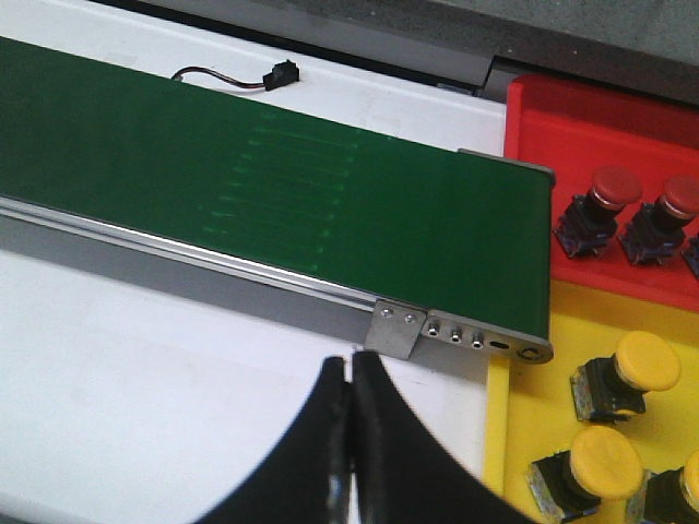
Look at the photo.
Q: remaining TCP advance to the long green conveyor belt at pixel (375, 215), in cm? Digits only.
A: 26.8
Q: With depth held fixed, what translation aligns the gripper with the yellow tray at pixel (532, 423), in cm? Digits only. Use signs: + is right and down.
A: 12.7, 17.3
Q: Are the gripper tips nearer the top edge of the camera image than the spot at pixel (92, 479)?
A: Yep.
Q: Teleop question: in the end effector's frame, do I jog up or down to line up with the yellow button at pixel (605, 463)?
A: down
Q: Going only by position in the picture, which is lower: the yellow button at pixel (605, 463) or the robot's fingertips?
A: The yellow button at pixel (605, 463).
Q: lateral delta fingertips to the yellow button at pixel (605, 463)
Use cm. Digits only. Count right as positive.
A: 13.7
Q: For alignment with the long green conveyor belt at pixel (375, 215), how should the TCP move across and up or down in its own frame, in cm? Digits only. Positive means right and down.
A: 1.9, 4.0
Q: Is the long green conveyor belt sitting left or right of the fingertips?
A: right
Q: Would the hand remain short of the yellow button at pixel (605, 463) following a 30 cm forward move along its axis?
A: Nope.
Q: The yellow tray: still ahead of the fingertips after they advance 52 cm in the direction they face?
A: Nope.
